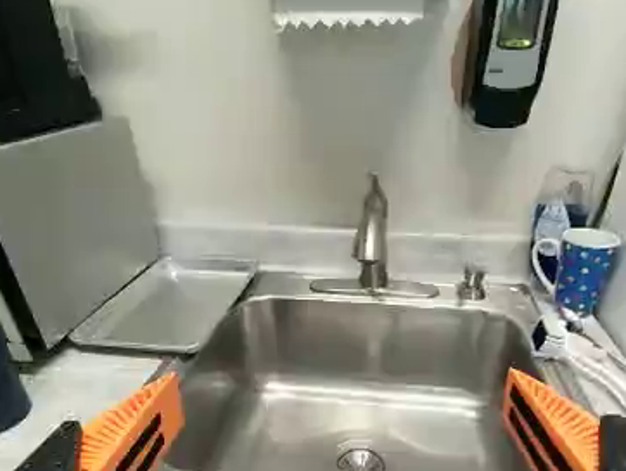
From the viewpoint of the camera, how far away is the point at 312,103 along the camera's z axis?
82.7 centimetres

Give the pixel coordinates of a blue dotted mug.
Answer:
[583, 267]

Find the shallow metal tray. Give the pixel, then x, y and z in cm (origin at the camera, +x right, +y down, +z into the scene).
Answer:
(170, 310), at (-26.4, 14.2, 77.5)

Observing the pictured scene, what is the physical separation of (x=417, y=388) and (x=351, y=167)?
0.47m

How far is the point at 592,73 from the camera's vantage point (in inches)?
27.68

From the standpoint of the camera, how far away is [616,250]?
64.5 centimetres

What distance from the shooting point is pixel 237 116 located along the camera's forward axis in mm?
862

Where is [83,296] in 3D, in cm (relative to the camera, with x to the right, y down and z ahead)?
(-38.3, 10.5, 70.8)

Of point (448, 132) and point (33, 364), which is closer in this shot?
point (33, 364)

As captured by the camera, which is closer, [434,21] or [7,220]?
[7,220]

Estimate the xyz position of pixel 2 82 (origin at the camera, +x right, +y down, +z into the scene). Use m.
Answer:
(-0.432, -0.210, 0.628)

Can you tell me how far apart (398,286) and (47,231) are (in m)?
0.60

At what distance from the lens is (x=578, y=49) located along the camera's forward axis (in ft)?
2.28

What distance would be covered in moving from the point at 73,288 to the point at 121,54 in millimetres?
460

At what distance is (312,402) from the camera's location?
0.80 m

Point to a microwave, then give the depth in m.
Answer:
(63, 229), 0.669 m

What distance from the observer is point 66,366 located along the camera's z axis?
64.2 centimetres

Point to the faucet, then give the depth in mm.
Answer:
(372, 229), 762 mm

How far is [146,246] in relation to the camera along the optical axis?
89.1 cm

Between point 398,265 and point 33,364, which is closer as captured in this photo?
point 33,364

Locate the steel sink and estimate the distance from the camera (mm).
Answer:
(291, 435), 738 mm

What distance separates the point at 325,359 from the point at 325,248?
9.37 inches
